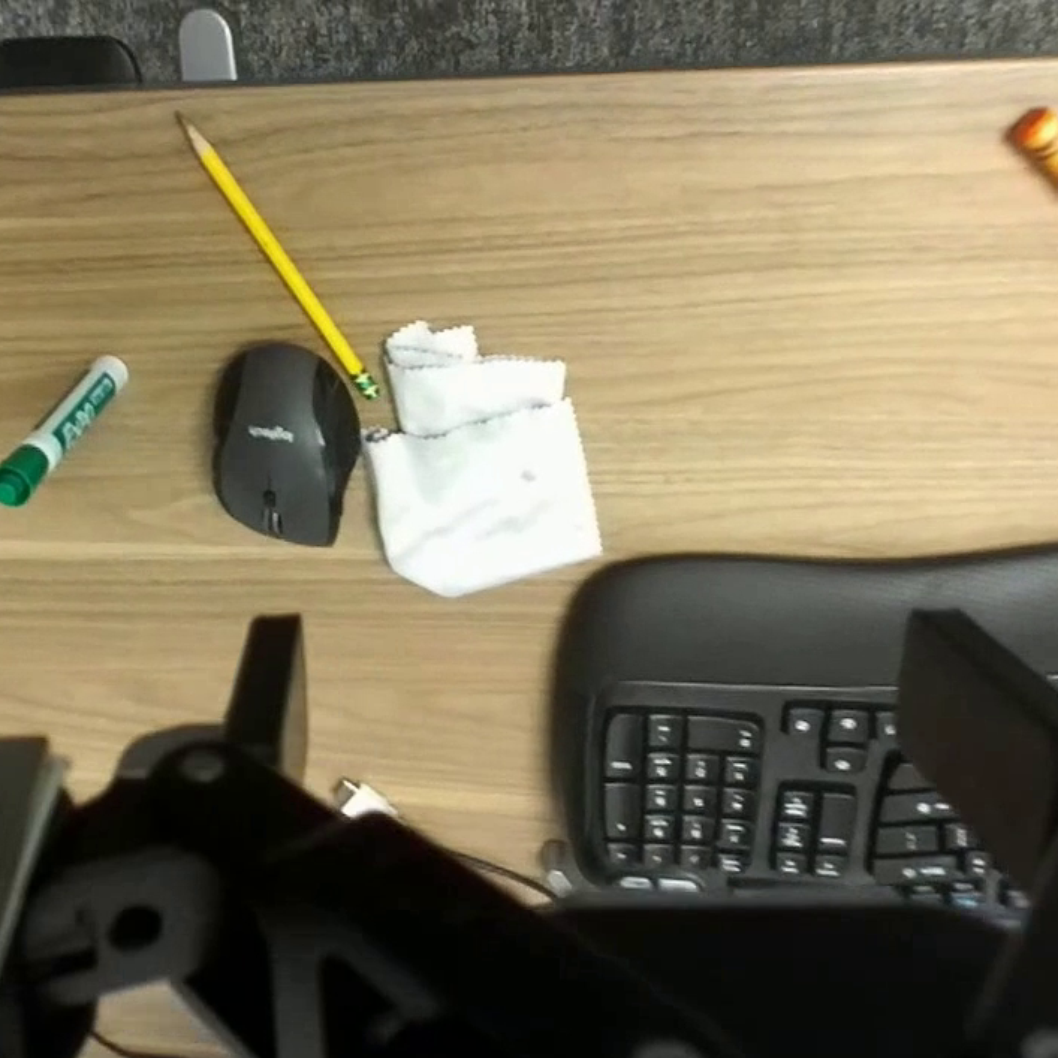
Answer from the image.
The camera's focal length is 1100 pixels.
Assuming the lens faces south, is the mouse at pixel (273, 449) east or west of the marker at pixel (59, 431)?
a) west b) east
a
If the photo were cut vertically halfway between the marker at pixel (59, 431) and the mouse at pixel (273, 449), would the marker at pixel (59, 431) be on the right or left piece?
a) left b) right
a
